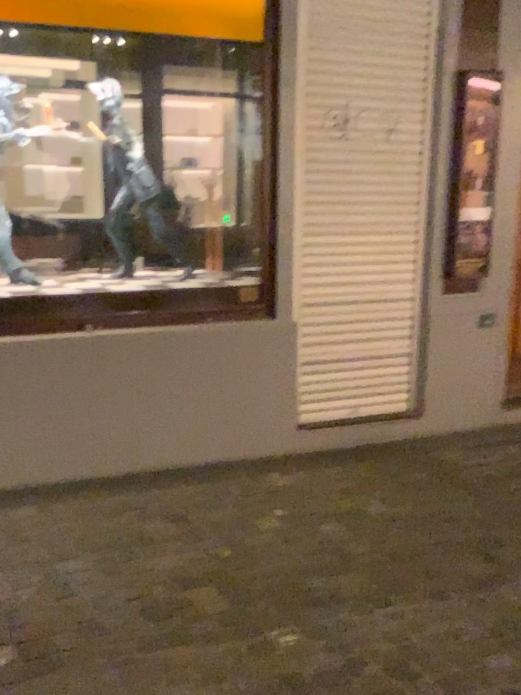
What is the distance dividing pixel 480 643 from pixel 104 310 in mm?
2261

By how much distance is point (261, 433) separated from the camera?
15.9ft

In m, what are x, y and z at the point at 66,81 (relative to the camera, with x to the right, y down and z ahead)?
(-0.86, -1.17, 4.58)

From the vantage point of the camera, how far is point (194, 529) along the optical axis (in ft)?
12.9

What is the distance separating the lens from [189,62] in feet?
15.5

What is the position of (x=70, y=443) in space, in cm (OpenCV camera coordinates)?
(-82, 42, 441)

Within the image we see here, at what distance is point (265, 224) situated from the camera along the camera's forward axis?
15.8 ft

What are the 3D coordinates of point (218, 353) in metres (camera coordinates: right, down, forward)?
(-0.19, 0.03, 4.71)

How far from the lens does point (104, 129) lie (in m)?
4.68

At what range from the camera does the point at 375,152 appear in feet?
16.6

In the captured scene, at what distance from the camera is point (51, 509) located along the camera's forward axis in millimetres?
4069

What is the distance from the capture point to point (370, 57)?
4.95 m

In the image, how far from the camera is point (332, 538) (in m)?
3.89
